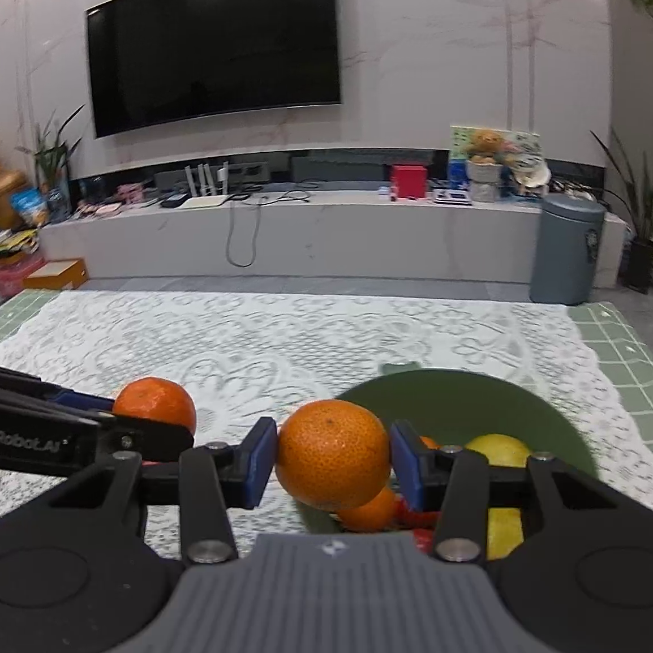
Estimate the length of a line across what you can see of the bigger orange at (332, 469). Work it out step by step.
Actual span ≈ 3.9 cm
Opposite edges: (328, 510), (339, 400)
Span in the image = √((339 - 328)² + (510 - 400)²) = 111 px
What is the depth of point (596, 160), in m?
1.546
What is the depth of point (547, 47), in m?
1.346
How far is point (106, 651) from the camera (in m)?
0.032
